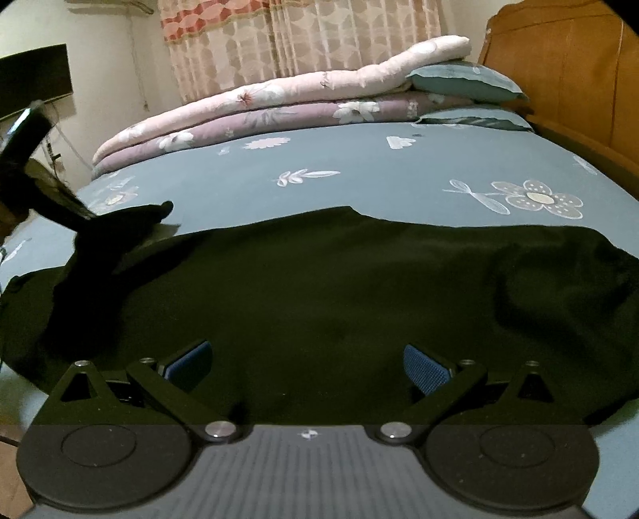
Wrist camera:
**Question:** i need the depth for the spot at (147, 303)
Report lengths in centimetres. A rough figure will do.
**Answer:** about 26 cm

**Question:** What's the distance to the spot at (232, 187) from the camera position in centimetres? A rough figure will do.
**Answer:** about 53 cm

**Question:** What's the distance from my viewpoint to the spot at (319, 181) in centimetres? A rough figure will do.
**Answer:** about 48 cm

**Question:** Along the viewing direction, how far away is the spot at (224, 96) in centimetres? A rough figure will do.
**Answer:** about 102 cm

